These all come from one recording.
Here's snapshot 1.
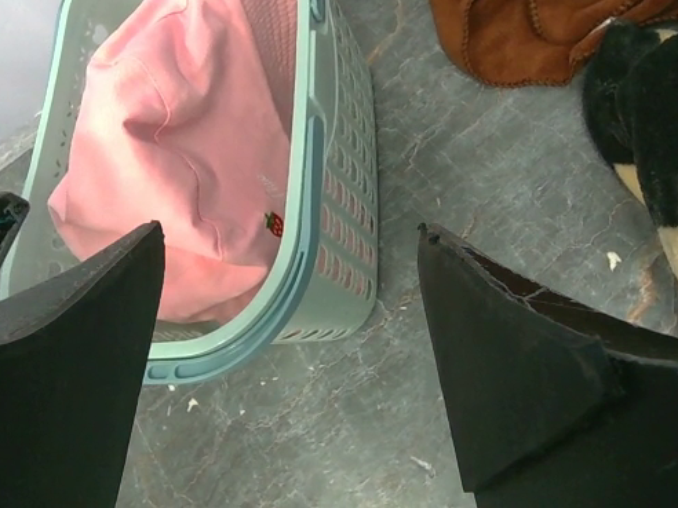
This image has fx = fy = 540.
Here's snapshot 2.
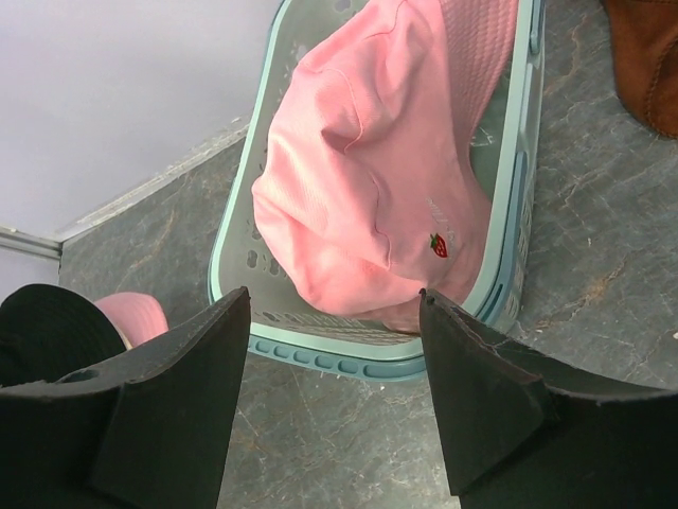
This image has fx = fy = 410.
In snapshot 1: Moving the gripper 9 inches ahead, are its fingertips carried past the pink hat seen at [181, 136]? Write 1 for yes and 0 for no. 1
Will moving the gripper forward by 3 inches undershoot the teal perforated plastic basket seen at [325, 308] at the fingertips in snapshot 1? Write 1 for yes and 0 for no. 0
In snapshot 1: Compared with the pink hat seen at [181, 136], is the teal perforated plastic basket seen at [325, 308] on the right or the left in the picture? right
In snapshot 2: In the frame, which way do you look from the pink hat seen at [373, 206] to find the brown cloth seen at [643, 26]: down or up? up
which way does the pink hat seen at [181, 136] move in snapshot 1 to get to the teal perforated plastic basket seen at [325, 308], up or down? down
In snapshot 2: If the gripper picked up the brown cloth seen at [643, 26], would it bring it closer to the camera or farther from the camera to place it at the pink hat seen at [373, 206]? closer
